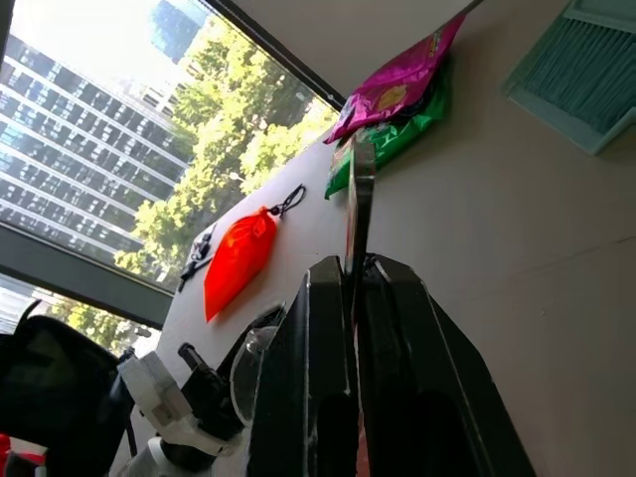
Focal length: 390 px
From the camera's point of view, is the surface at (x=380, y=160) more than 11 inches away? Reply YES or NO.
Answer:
YES.
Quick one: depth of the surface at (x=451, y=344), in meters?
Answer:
0.065 meters.
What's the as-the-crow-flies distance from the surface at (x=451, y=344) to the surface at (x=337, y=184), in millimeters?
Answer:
464 millimeters.
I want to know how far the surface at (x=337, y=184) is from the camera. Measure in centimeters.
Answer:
51.8 centimeters.
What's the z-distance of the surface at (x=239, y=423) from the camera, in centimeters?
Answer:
30.1 centimeters.
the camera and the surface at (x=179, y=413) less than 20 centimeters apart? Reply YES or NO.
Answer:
NO.
